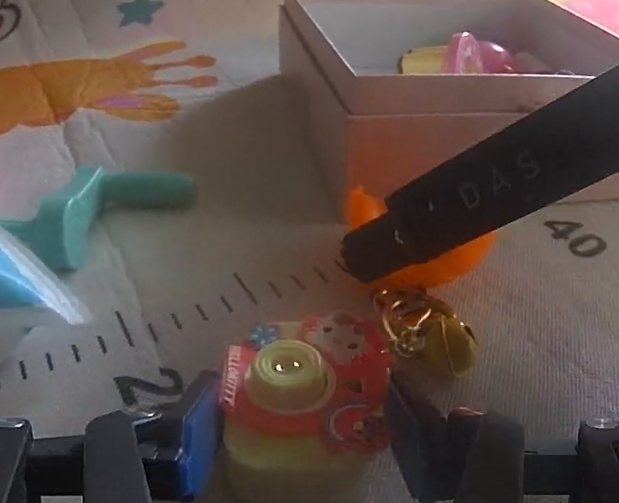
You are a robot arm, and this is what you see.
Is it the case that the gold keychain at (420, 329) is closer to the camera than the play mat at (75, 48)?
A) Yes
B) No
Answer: A
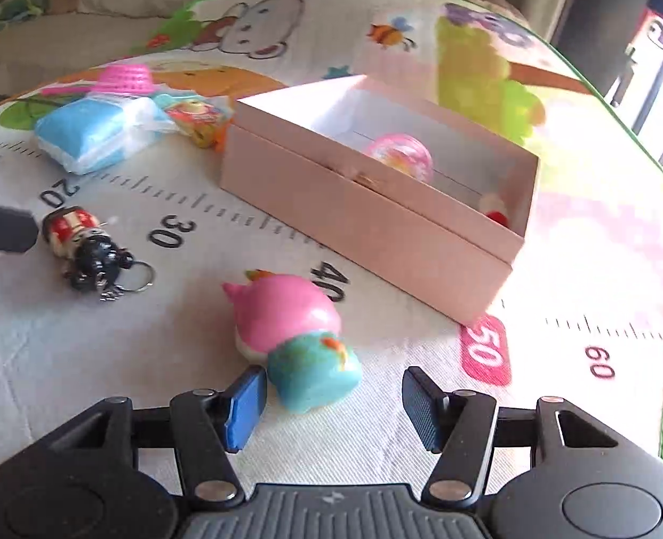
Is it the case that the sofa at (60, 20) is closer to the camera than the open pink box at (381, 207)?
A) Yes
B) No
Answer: B
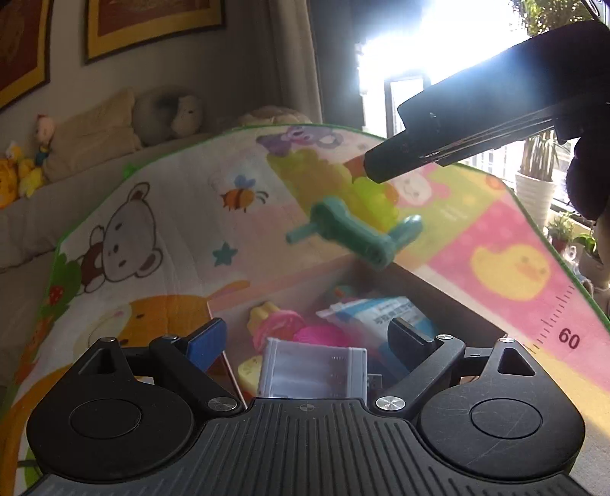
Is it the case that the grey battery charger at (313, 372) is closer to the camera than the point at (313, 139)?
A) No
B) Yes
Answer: B
